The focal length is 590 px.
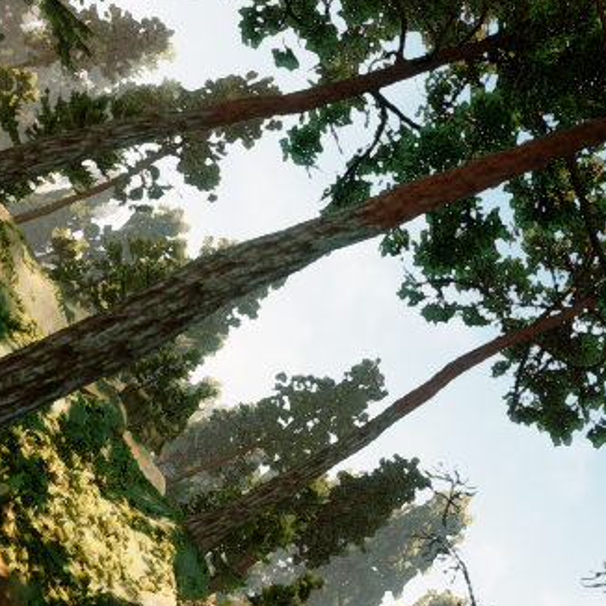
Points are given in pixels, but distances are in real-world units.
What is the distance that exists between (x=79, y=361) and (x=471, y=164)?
7414 millimetres

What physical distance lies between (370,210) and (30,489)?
785cm

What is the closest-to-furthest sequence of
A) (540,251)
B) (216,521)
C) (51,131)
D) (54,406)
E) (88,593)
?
(88,593)
(54,406)
(216,521)
(540,251)
(51,131)

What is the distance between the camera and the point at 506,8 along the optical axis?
16873mm

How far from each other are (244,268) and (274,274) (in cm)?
46

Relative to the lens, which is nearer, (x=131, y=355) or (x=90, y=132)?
(x=131, y=355)

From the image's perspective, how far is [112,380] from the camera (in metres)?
51.0

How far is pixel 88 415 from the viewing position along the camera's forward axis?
1723cm

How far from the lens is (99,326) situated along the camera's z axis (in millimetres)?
8055

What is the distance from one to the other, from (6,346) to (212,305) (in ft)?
27.8

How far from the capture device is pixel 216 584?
176ft

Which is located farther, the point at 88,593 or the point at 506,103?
the point at 506,103

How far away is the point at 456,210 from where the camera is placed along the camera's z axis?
15.4m

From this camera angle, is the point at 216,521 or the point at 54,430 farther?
the point at 216,521

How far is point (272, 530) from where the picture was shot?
115 feet

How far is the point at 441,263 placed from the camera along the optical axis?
15.0 meters

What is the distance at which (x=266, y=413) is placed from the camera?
68.6 metres

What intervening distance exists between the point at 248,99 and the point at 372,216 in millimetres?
9414

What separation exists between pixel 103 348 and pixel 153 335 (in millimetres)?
627

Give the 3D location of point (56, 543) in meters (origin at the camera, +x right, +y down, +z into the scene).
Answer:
(-4.41, 4.48, 11.26)

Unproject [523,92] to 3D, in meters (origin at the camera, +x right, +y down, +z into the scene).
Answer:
(6.54, -6.08, 17.48)

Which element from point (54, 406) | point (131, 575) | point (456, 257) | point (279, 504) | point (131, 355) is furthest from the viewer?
point (279, 504)

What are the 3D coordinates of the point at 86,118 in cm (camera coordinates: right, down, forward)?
(-959, -821, 3073)
